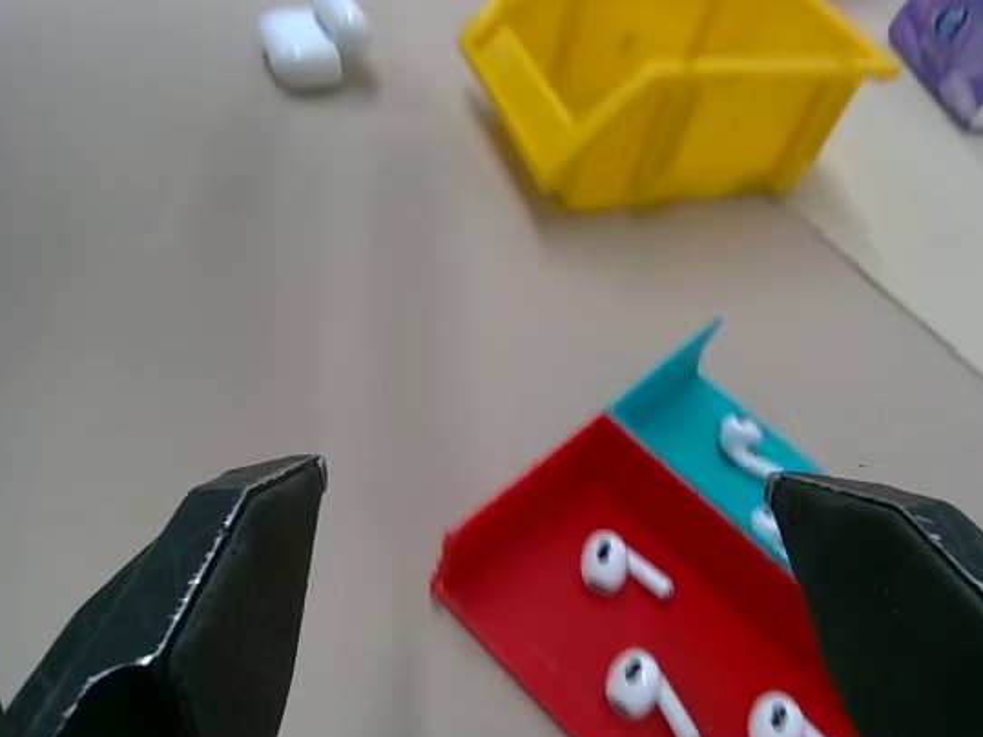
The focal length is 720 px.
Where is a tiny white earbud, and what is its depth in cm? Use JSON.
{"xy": [637, 685], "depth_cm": 20.4}
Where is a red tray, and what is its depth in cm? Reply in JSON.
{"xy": [730, 639], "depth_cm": 22.7}
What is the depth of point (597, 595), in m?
0.228
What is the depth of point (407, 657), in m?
0.208
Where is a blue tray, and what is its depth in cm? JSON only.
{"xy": [673, 411], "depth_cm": 28.1}
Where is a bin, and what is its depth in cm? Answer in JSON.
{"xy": [631, 101], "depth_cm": 29.2}
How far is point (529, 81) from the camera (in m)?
0.329
